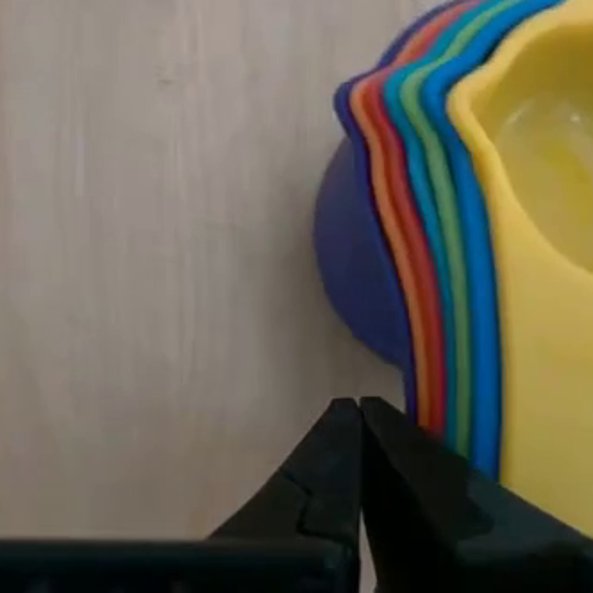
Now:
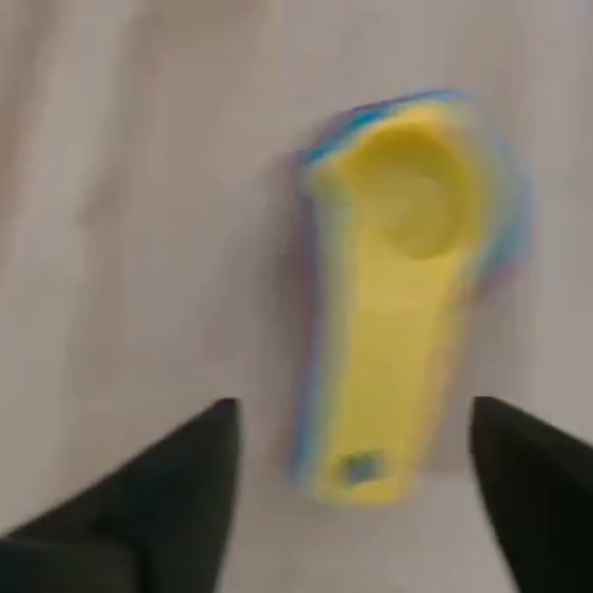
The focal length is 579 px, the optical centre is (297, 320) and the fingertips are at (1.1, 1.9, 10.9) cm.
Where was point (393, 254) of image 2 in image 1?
[581, 275]
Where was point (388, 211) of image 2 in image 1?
[530, 190]
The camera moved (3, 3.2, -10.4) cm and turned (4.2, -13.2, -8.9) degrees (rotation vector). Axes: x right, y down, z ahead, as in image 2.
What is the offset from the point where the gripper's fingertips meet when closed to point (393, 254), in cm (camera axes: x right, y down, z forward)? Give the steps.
In image 1: (581, 275)
Lens distortion: small
With the camera's turn undone = (581, 275) rotated by (-4.2, 13.2, 8.9) degrees = (772, 377)
Shift in x = 772 - 393 = 379 px
Pixels from centre = 772 - 297 = 475 px
Depth = (focal length · move right - pixels from centre · move ahead) / shift = (579 · 3 - 475 · (-10.4)) / 379 = (1737 - (-4940)) / 379 = 6677 / 379 = 17.6 cm
Right of the camera = (x - centre x) · depth / focal length = (393 - 297) · 17.6 / 579 = 2.9 cm
Down from the camera = (y - centre y) · depth / focal length = (254 - 320) · 17.6 / 579 = -2.0 cm
From the fingertips = (right, down, depth) - fingertips = (2.9, -2.0, 17.6) - (1.1, 1.9, 10.9) = (1.8, -3.9, 6.7) cm
Between the fingers? no
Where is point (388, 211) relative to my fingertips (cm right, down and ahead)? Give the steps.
In image 1: (530, 190)
Lens distortion: small
With the camera's turn undone = (530, 190) rotated by (-4.2, 13.2, 8.9) degrees = (717, 273)
Shift in x = 717 - 388 = 329 px
Pixels from centre = 717 - 297 = 420 px
Depth = (focal length · move right - pixels from centre · move ahead) / shift = (579 · 3 - 420 · (-10.4)) / 329 = (1737 - (-4368)) / 329 = 6105 / 329 = 18.6 cm
Right of the camera = (x - centre x) · depth / focal length = (388 - 297) · 18.6 / 579 = 2.9 cm
Down from the camera = (y - centre y) · depth / focal length = (211 - 320) · 18.6 / 579 = -3.5 cm
From the fingertips = (right, down, depth) - fingertips = (2.9, -3.5, 18.6) - (1.1, 1.9, 10.9) = (1.8, -5.4, 7.7) cm
Between the fingers? no
